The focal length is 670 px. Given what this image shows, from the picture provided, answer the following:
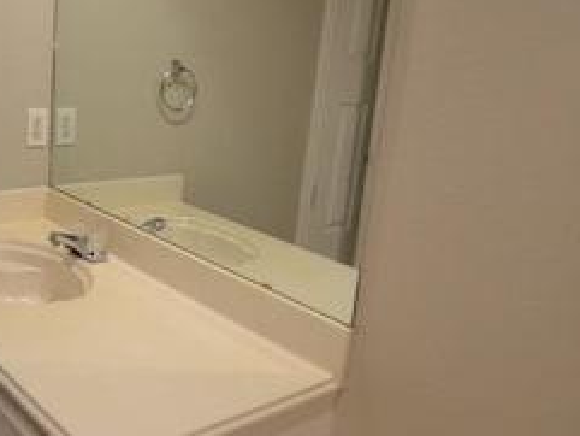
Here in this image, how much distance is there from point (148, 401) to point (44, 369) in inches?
7.8

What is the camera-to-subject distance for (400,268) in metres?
1.20

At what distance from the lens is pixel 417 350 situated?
119 centimetres

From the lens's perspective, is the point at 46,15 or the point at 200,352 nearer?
the point at 200,352

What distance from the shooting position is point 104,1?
1805mm

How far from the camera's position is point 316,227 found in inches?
54.8

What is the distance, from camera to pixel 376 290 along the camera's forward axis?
1235 mm

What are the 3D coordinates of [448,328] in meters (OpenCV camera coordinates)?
(0.24, 0.17, 1.15)

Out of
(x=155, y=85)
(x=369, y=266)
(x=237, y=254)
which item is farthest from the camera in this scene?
(x=155, y=85)

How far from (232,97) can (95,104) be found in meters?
0.49

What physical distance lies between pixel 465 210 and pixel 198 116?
2.72 ft

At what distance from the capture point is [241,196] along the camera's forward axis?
1580mm

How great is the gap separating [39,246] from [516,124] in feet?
4.12

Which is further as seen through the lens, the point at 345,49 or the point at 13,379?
the point at 345,49

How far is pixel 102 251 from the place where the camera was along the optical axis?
1.69 meters

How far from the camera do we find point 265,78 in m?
1.54

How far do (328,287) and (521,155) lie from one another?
1.46 feet

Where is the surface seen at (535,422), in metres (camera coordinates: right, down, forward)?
(0.34, 0.29, 1.08)

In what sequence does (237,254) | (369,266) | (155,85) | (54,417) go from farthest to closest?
(155,85)
(237,254)
(369,266)
(54,417)

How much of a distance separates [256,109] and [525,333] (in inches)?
30.7

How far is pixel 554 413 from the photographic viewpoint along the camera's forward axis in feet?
3.47

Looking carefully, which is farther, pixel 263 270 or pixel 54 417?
pixel 263 270

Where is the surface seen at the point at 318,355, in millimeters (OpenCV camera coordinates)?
(41, 254, 1308)
